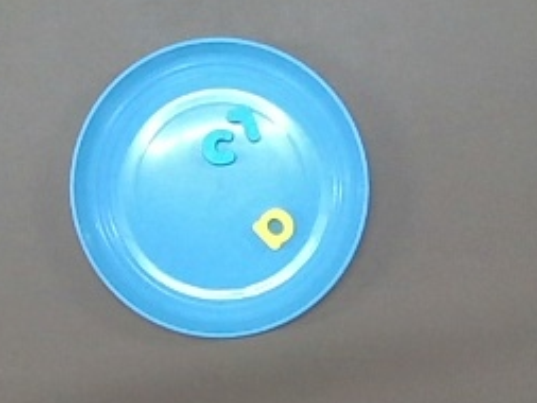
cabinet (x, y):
Not found
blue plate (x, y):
[181, 251]
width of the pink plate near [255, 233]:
Not in the image
